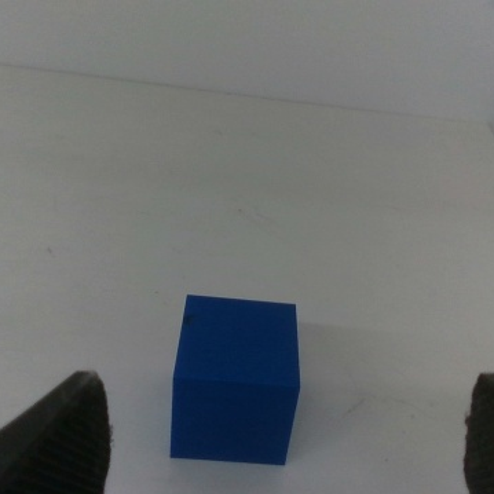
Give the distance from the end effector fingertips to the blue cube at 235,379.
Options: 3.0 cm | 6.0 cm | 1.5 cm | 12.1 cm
12.1 cm
